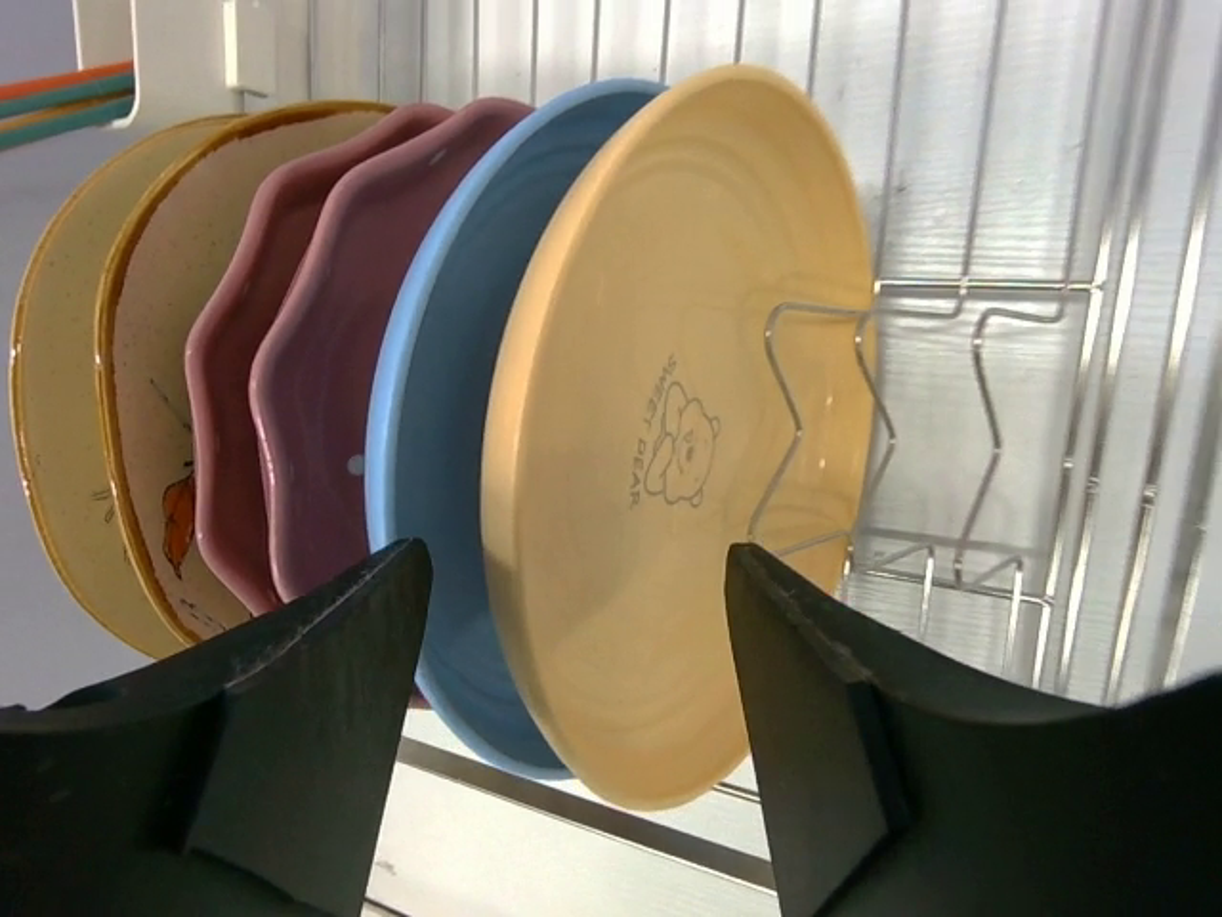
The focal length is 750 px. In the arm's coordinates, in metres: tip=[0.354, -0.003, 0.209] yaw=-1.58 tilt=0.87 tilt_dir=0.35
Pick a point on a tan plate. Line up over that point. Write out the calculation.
Tan plate: at (638, 434)
Spot straight below the gripper: (647, 524)
Offset right in the image ≈ -0.002 m
Offset up in the image ≈ 0.022 m
Image right, in the arm's axes = (cos(yaw), sin(yaw)) = (cos(-1.58), sin(-1.58)) = (-0.009, -1.000)
Image up, in the arm's axes = (-sin(yaw), cos(yaw)) = (1.000, -0.009)
Move = offset right * image right + offset up * image up = -0.002 * (-0.009, -1.000) + 0.022 * (1.000, -0.009) = (0.022, 0.002) m
Target = tip + move = (0.354, -0.003) + (0.022, 0.002) = (0.376, -0.001) m
Length of the move = sqrt(0.022^2 + 0.002^2) = 0.022 m
Lined up before moving (within 0.02 m)? 0.022 >= 0.02, so no
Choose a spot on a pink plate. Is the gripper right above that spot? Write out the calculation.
Pink plate: at (312, 373)
Spot straight below the gripper: (647, 524)
Offset right in the image ≈ -0.075 m
Offset up in the image ≈ 0.037 m
Image right, in the arm's axes = (cos(yaw), sin(yaw)) = (cos(-1.58), sin(-1.58)) = (-0.009, -1.000)
Image up, in the arm's axes = (-sin(yaw), cos(yaw)) = (1.000, -0.009)
Move = offset right * image right + offset up * image up = -0.075 * (-0.009, -1.000) + 0.037 * (1.000, -0.009) = (0.038, 0.075) m
Target = tip + move = (0.354, -0.003) + (0.038, 0.075) = (0.392, 0.072) m
Length of the move = sqrt(0.038^2 + 0.075^2) = 0.084 m
Lined up (within 0.02 m)? 0.084 >= 0.02, so no
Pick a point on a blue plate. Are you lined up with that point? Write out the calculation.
Blue plate: at (464, 276)
Spot straight below the gripper: (647, 524)
Offset right in the image ≈ -0.026 m
Offset up in the image ≈ 0.056 m
Image right, in the arm's axes = (cos(yaw), sin(yaw)) = (cos(-1.58), sin(-1.58)) = (-0.009, -1.000)
Image up, in the arm's axes = (-sin(yaw), cos(yaw)) = (1.000, -0.009)
Move = offset right * image right + offset up * image up = -0.026 * (-0.009, -1.000) + 0.056 * (1.000, -0.009) = (0.056, 0.025) m
Target = tip + move = (0.354, -0.003) + (0.056, 0.025) = (0.410, 0.022) m
Length of the move = sqrt(0.056^2 + 0.025^2) = 0.061 m
Lined up (within 0.02 m)? 0.061 >= 0.02, so no
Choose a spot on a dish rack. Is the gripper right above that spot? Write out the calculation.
Dish rack: at (1033, 144)
Spot straight below the gripper: (647, 524)
Offset right in the image ≈ 0.097 m
Offset up in the image ≈ 0.124 m
Image right, in the arm's axes = (cos(yaw), sin(yaw)) = (cos(-1.58), sin(-1.58)) = (-0.009, -1.000)
Image up, in the arm's axes = (-sin(yaw), cos(yaw)) = (1.000, -0.009)
Move = offset right * image right + offset up * image up = 0.097 * (-0.009, -1.000) + 0.124 * (1.000, -0.009) = (0.123, -0.098) m
Target = tip + move = (0.354, -0.003) + (0.123, -0.098) = (0.477, -0.101) m
Length of the move = sqrt(0.123^2 + (-0.098)^2) = 0.157 m
Lined up (within 0.02 m)? 0.157 >= 0.02, so no
